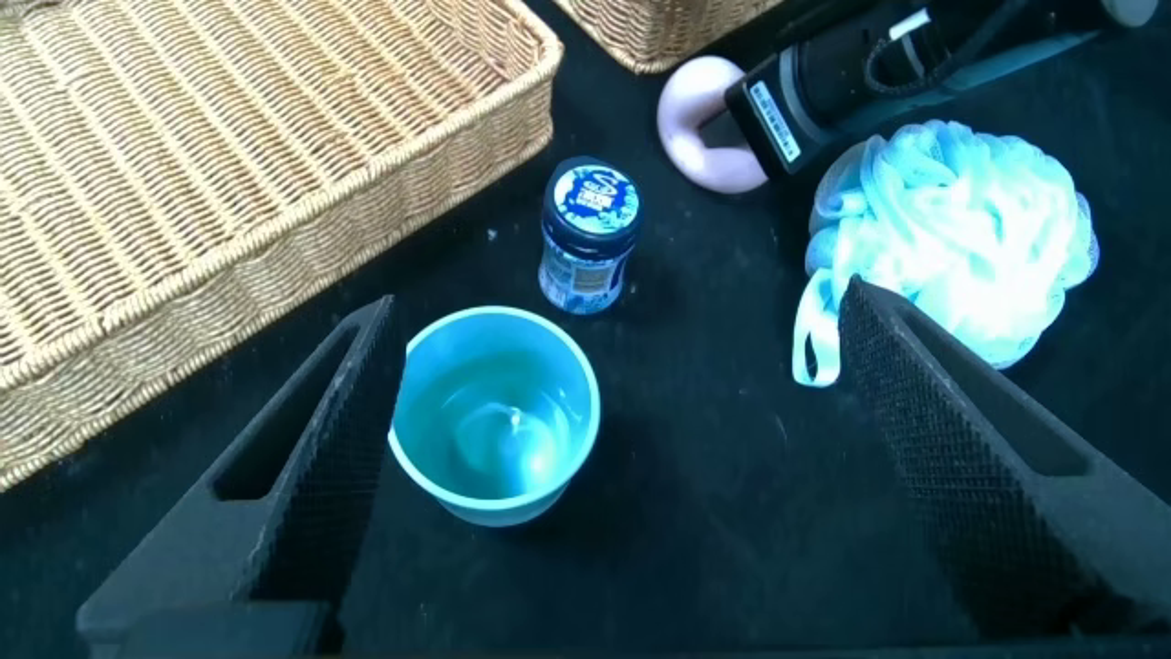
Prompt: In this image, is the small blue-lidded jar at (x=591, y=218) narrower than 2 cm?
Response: No

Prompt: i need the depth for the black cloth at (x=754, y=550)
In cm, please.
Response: 29 cm from the camera.

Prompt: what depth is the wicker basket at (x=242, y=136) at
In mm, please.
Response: The depth is 365 mm.

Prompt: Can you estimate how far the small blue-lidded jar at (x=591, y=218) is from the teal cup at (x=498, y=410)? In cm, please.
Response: Around 11 cm, point to point.

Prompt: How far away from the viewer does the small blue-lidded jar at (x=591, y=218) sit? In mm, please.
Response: Maybe 276 mm.

